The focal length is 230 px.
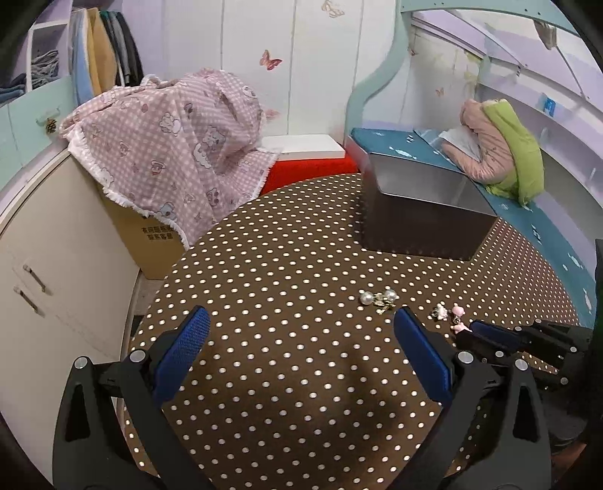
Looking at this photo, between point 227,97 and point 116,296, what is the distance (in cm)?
99.0

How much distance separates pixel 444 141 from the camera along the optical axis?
1.17 m

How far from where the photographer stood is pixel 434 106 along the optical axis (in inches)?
51.38

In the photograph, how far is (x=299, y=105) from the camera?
1.24 metres

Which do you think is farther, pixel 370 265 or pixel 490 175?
pixel 490 175

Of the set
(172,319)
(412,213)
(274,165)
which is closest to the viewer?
(172,319)

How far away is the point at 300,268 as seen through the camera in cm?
21.2

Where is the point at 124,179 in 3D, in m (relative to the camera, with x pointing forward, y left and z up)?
(0.585, 0.593, 0.210)

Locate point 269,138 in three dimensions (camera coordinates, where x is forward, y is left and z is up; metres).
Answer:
(1.318, 0.201, 0.645)

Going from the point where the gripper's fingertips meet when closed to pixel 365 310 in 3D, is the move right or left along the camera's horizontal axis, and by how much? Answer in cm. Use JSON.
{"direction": "right", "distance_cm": 5.3}

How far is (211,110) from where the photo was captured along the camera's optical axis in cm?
67.4

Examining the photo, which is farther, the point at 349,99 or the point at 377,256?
the point at 349,99

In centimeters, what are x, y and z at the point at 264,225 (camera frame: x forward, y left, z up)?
(25.3, 4.2, 1.9)

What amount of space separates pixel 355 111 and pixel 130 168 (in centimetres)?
130.2

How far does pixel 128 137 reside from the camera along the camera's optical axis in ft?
1.65

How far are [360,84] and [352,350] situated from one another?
1.51 m

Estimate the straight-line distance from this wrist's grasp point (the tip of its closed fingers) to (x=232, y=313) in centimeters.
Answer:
7.5

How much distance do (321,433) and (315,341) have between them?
7.0cm

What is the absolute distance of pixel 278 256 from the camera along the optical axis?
0.724 feet

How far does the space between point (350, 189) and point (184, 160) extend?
1.716ft

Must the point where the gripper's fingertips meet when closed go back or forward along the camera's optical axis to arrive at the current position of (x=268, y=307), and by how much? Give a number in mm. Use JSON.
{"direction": "forward", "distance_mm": 51}

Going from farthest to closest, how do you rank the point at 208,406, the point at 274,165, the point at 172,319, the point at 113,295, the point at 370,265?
the point at 274,165 > the point at 113,295 > the point at 370,265 > the point at 172,319 > the point at 208,406

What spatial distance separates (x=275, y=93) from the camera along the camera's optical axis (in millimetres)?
1159

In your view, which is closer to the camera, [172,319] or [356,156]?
[172,319]

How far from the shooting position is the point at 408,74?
1130 millimetres

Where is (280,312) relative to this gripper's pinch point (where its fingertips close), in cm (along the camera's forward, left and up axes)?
(4.8, 1.6, -2.1)

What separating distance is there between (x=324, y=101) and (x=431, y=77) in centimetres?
84.8
